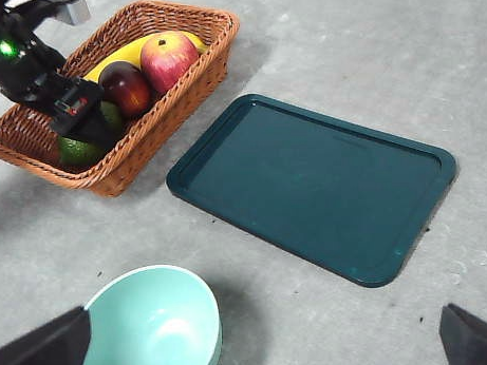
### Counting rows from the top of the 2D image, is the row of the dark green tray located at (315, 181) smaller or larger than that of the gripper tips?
smaller

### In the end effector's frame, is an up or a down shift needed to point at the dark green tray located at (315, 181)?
down

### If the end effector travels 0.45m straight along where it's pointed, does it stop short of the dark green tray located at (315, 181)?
nope

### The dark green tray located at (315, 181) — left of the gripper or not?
nope

